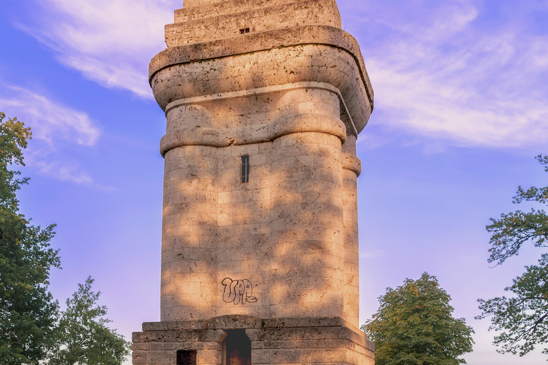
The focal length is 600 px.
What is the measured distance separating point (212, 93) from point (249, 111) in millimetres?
1511

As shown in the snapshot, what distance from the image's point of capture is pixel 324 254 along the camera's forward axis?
1979 cm

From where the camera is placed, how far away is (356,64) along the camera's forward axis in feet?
74.4

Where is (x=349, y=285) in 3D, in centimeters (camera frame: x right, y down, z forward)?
(289, 400, 2367)

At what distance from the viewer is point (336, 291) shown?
1958 centimetres

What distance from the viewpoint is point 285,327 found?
60.3 ft

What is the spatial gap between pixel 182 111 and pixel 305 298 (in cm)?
834

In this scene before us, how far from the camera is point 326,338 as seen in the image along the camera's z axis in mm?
17976

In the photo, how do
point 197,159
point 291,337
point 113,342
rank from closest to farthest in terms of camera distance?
point 291,337 → point 197,159 → point 113,342

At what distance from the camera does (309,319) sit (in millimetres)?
18219

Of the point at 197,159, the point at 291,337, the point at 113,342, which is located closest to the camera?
the point at 291,337

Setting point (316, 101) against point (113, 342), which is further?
point (113, 342)

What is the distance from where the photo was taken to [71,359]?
31.9 metres

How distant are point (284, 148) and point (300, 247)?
11.5ft

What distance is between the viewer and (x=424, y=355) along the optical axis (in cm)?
3536

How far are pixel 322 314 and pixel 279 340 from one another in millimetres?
1779

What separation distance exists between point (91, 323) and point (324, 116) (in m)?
19.7

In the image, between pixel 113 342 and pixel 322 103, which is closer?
pixel 322 103

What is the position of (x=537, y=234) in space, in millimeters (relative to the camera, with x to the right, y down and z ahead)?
(11580, 2345, 27923)

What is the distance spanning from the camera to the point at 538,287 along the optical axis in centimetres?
2707

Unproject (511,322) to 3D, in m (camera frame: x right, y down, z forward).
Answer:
(10.47, 6.20, 27.64)

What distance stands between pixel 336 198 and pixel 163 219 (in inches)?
244

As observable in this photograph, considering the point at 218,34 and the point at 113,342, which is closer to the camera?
the point at 218,34
